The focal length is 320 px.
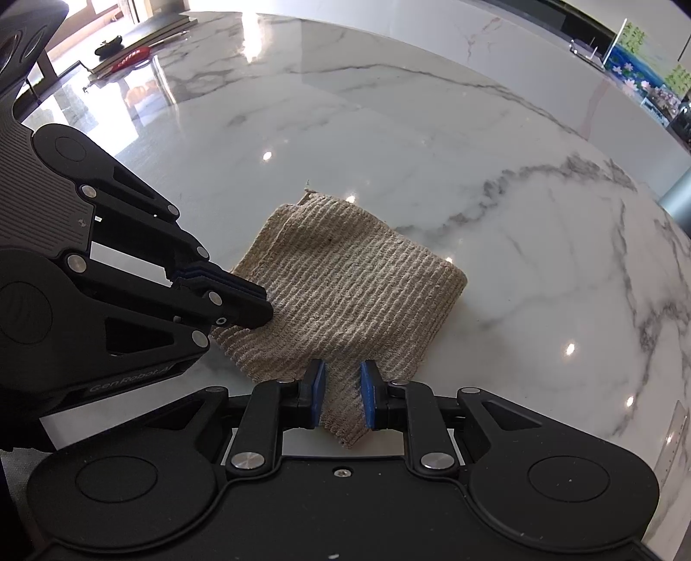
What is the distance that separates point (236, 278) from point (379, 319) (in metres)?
0.07

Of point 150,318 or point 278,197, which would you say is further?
point 278,197

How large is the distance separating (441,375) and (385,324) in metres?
0.06

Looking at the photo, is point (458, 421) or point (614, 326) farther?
point (614, 326)

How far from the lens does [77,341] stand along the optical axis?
0.200 ft

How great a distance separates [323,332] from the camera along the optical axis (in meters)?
0.15

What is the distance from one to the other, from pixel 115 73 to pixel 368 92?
1.413 ft

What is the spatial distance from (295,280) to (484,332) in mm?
120

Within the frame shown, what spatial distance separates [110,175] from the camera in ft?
0.35

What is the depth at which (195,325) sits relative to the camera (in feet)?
0.38

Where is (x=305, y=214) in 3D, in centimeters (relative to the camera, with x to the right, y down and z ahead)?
(-2.2, -4.4, 18.3)

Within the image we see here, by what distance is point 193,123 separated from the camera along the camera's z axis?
0.865 ft

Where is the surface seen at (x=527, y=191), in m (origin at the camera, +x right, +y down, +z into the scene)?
(0.162, -0.087, 0.243)

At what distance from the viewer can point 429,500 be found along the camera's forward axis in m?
0.05

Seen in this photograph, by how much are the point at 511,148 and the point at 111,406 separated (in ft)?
1.30

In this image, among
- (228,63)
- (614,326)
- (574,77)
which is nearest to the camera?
(614,326)

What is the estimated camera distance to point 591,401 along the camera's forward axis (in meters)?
0.17

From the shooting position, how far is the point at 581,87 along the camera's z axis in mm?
813

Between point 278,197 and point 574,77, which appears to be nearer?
point 278,197

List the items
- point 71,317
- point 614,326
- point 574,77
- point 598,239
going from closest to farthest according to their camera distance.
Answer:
point 71,317 → point 614,326 → point 598,239 → point 574,77

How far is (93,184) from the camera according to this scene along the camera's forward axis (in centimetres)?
9.9

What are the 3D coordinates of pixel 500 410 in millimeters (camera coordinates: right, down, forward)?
(44, 34, 78)

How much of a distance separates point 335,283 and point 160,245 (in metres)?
0.09
